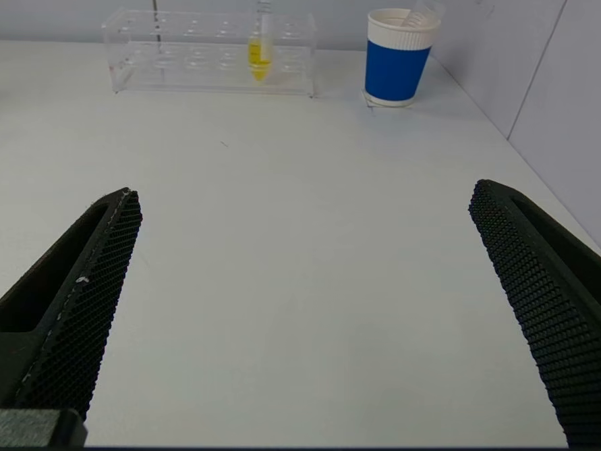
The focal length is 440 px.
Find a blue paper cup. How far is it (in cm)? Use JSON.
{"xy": [398, 44], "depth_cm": 45.4}
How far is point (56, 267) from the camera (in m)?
0.09
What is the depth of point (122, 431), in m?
0.21
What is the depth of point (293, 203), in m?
0.36
